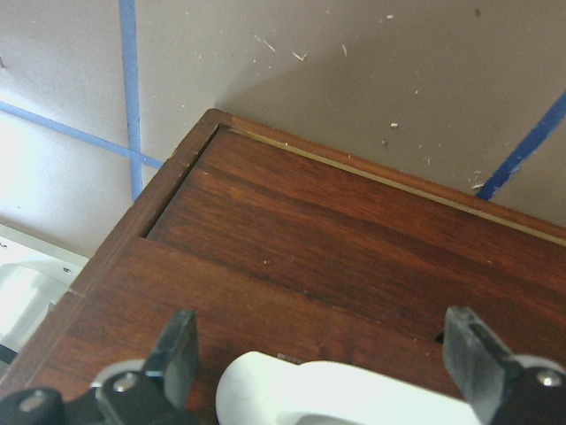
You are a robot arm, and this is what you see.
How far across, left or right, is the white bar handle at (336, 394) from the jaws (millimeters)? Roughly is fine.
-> Right: 7 millimetres
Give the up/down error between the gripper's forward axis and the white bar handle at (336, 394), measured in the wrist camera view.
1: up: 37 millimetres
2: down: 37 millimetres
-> 2
